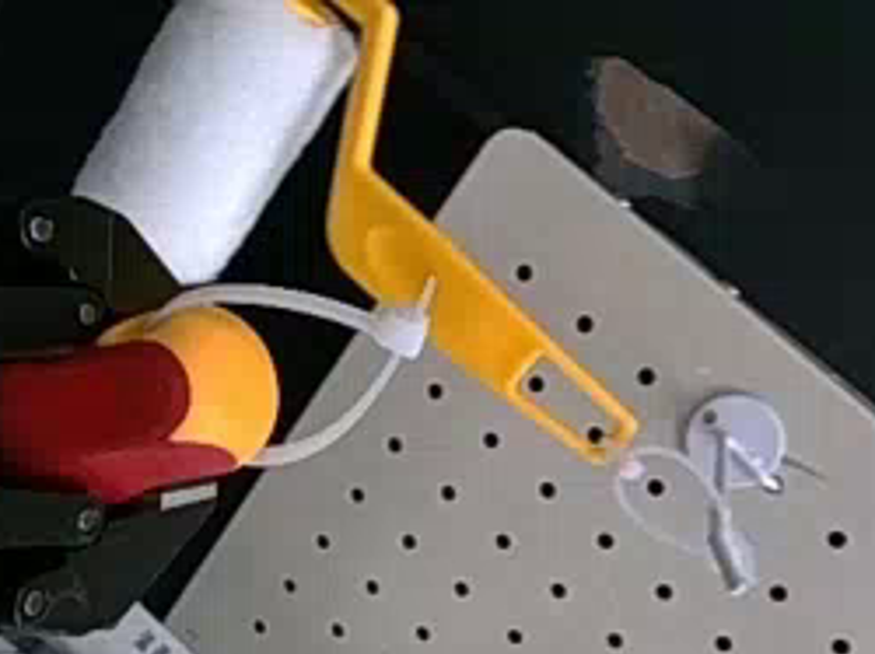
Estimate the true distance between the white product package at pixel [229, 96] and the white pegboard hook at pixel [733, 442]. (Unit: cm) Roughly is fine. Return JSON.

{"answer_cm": 19}

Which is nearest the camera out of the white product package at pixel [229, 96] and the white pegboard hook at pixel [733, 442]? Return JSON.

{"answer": "white product package"}

